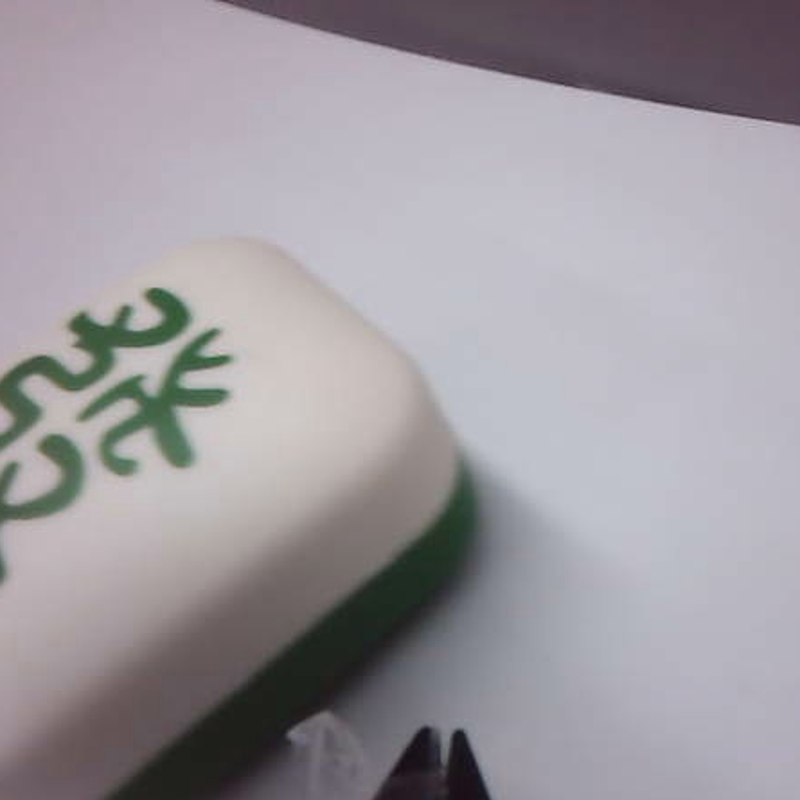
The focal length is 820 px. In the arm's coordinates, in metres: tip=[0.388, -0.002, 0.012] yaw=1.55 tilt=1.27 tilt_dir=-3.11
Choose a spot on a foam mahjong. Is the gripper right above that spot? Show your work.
Foam mahjong: at (148, 540)
Where the gripper would land: below the image
Gap right in the image ~ -0.051 m
Gap up in the image ~ 0.035 m
Image right, in the arm's axes = (cos(yaw), sin(yaw)) = (cos(1.55), sin(1.55)) = (0.021, 1.000)
Image up, in the arm's axes = (-sin(yaw), cos(yaw)) = (-1.000, 0.021)
Move = gap right * image right + gap up * image up = -0.051 * (0.021, 1.000) + 0.035 * (-1.000, 0.021) = (-0.036, -0.050) m
Goal = tip + move = (0.388, -0.002) + (-0.036, -0.050) = (0.352, -0.052) m
Length of the move = sqrt((-0.036)**2 + (-0.050)**2) = 0.062 m
Lined up (within 0.02 m)? 0.062 >= 0.02, so no
